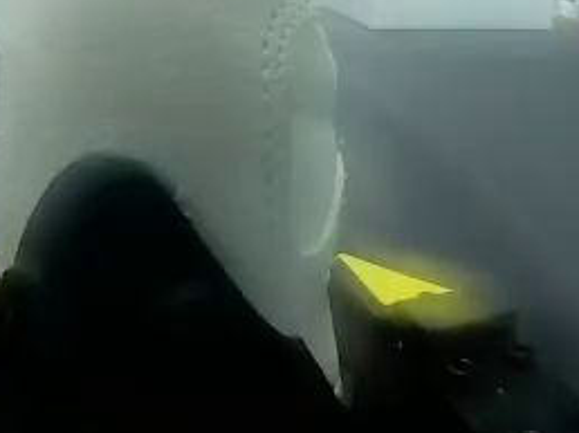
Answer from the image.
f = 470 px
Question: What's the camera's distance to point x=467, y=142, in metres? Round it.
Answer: around 0.24 m

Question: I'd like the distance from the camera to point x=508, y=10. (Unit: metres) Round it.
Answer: around 0.50 m

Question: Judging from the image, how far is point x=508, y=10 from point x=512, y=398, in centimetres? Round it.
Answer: around 57 cm

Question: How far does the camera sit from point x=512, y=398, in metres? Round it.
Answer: around 0.07 m

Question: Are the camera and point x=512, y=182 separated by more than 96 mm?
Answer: yes

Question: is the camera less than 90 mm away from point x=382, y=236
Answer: no

